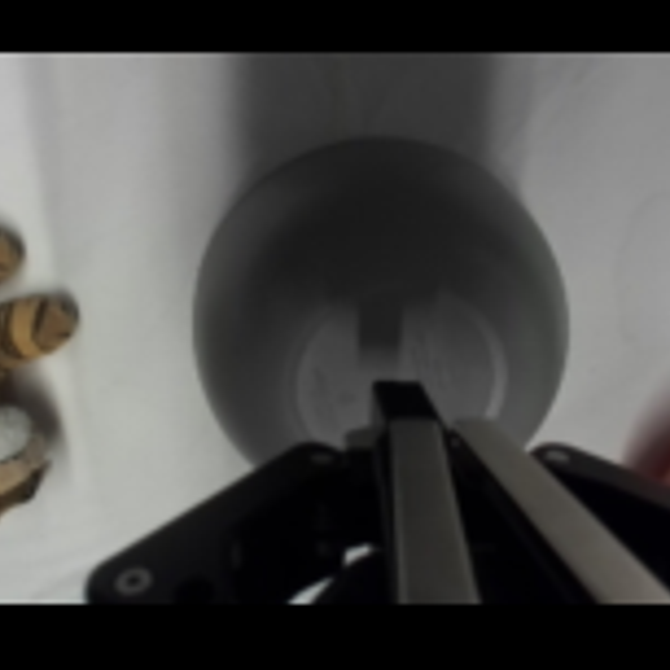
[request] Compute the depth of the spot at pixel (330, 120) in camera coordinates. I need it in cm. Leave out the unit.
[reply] 23.2
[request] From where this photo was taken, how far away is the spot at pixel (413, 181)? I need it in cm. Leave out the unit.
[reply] 21.1
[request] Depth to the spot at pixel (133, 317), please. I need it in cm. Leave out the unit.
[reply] 25.2
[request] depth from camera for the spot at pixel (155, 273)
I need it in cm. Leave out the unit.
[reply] 24.6
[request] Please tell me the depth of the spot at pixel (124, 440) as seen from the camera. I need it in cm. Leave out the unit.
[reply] 27.4
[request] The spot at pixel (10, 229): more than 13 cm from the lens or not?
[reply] Yes
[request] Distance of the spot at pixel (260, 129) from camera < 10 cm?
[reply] No
